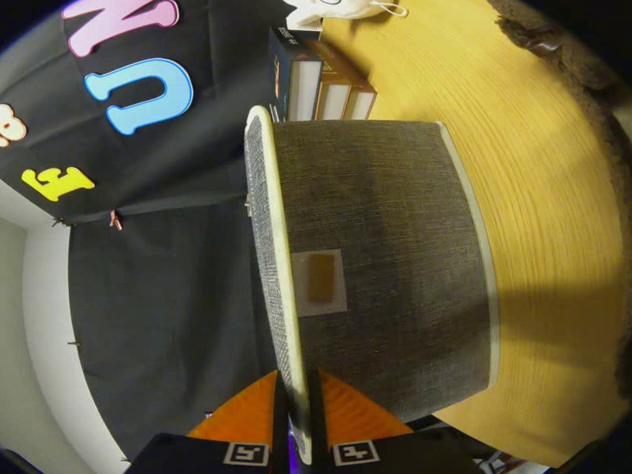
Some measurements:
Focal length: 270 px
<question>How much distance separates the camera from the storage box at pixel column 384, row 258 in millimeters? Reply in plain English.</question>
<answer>About 164 mm.</answer>
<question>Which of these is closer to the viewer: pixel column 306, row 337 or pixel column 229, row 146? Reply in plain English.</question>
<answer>Pixel column 306, row 337 is in front.</answer>
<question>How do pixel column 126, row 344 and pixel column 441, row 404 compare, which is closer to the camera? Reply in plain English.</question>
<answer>Pixel column 441, row 404, it seems.</answer>
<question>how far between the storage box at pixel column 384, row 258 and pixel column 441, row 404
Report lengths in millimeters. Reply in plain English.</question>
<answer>Looks like 140 mm.</answer>
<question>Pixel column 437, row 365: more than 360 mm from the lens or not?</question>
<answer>No</answer>
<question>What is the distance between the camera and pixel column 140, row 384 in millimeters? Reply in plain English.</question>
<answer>Pixel column 140, row 384 sits about 838 mm away.</answer>
